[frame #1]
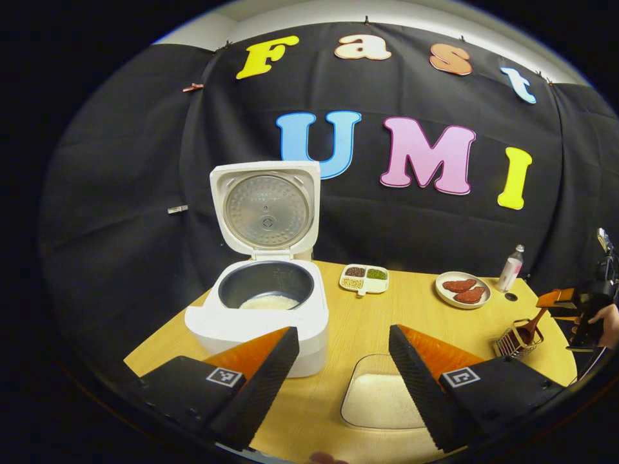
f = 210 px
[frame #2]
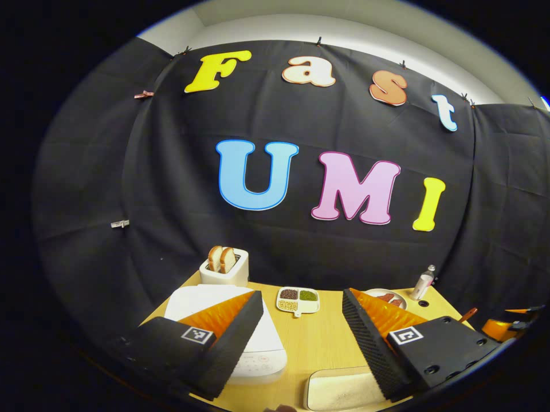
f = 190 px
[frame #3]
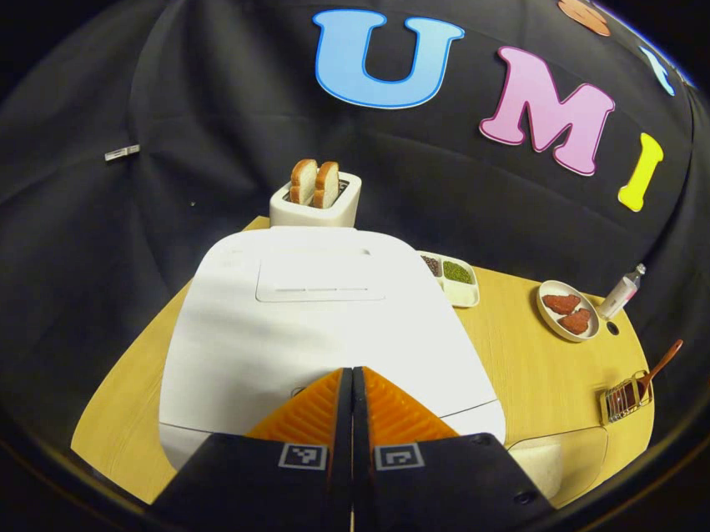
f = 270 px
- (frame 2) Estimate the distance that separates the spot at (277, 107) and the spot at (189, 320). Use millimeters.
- 811 millimeters
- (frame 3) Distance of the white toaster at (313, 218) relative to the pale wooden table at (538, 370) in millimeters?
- 499 millimeters
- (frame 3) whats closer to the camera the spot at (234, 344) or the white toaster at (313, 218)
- the spot at (234, 344)
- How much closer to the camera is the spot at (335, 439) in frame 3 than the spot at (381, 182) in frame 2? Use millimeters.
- 602 millimeters
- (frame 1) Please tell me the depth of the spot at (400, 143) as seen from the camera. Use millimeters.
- 635 millimeters
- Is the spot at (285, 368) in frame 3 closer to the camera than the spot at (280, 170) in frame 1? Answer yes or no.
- yes
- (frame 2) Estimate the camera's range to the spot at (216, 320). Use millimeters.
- 95 millimeters
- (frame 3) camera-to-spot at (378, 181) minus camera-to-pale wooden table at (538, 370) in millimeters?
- 245 millimeters
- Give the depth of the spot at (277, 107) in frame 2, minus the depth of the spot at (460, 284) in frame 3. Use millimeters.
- 151 millimeters
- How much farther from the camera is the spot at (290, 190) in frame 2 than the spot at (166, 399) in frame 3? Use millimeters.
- 617 millimeters
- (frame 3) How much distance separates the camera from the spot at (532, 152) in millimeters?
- 483 millimeters
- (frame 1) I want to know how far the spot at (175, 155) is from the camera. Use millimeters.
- 766 millimeters
